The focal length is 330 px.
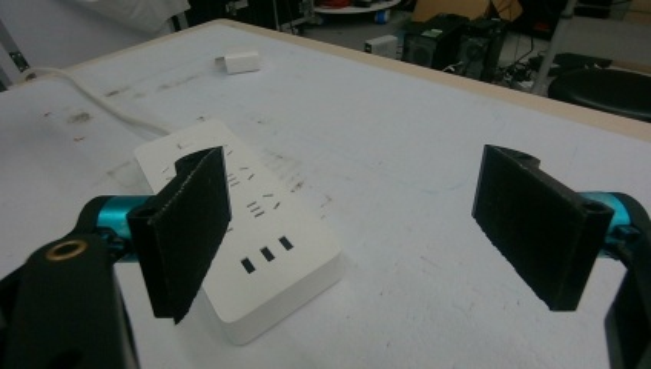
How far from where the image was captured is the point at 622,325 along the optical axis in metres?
0.063

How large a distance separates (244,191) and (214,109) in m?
0.203

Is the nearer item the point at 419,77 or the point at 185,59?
the point at 419,77

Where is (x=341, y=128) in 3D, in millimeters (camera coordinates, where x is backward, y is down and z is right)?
(-374, -62, 18)

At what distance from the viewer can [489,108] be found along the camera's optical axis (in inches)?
15.37

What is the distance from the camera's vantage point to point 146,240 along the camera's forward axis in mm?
70

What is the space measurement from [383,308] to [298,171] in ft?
0.504

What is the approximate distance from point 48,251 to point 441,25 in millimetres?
1796

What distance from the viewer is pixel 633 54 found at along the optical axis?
4.571 feet

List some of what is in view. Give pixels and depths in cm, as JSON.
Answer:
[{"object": "charger plug", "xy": [240, 63], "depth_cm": 49.2}]

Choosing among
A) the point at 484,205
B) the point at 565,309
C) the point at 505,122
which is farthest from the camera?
the point at 505,122

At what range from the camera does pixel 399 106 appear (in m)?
0.402

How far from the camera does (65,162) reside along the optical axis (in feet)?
1.149

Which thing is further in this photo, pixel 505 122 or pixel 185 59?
pixel 185 59

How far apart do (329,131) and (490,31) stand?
1490 millimetres

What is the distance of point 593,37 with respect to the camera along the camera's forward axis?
1444 millimetres

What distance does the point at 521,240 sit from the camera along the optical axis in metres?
0.089

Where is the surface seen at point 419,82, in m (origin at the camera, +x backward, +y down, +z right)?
(-0.451, -0.138, 0.128)
